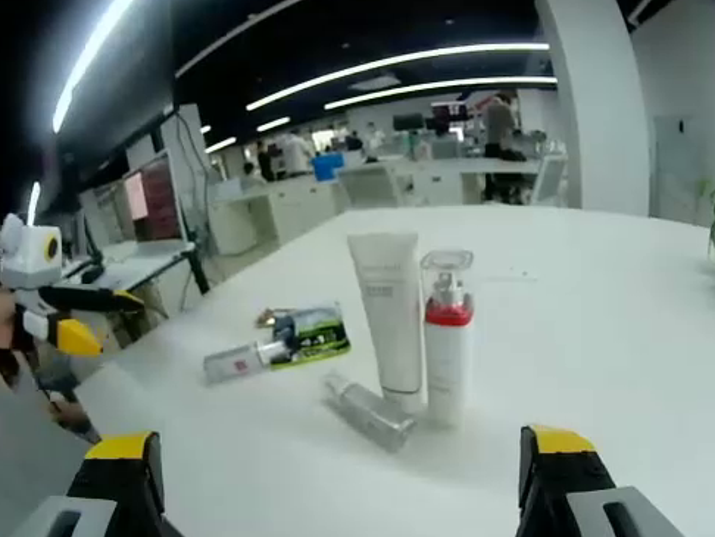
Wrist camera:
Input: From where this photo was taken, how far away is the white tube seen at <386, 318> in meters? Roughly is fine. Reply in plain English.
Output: 0.26m or so.
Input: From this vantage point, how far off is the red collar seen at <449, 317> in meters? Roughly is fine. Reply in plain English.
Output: I'd estimate 0.23m.
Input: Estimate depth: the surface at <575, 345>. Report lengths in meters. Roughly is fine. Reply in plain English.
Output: Approximately 0.33m.
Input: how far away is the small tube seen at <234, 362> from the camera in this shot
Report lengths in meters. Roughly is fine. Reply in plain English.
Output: Estimated at 0.39m.
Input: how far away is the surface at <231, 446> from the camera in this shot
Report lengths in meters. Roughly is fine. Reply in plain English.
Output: Roughly 0.28m from the viewpoint.
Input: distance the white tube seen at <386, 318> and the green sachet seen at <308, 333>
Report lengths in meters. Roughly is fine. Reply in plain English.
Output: ~0.24m
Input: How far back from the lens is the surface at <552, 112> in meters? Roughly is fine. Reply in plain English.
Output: Looks like 4.39m.
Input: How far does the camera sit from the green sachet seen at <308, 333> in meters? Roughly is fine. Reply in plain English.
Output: Depth: 0.47m.
